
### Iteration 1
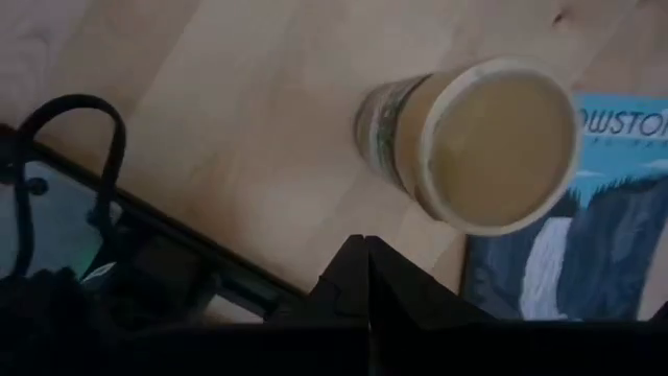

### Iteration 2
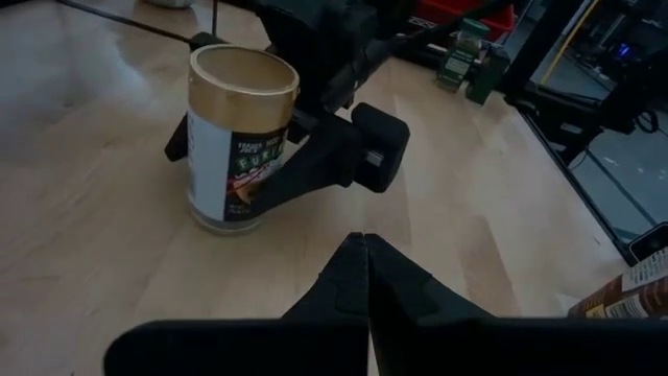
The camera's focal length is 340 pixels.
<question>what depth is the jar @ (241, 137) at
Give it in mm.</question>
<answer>189 mm</answer>
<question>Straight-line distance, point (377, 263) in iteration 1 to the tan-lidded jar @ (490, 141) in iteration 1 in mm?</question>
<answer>58 mm</answer>
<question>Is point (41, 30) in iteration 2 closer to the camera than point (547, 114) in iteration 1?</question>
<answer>no</answer>
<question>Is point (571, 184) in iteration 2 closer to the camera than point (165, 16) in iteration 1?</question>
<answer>no</answer>
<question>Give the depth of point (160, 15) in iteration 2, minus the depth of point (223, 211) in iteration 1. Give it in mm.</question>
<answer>271 mm</answer>
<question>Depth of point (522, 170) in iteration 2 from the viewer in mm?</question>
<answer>442 mm</answer>
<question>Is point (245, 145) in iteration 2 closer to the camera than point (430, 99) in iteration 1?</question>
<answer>no</answer>
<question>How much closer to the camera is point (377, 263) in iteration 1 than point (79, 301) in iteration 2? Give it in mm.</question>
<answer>97 mm</answer>
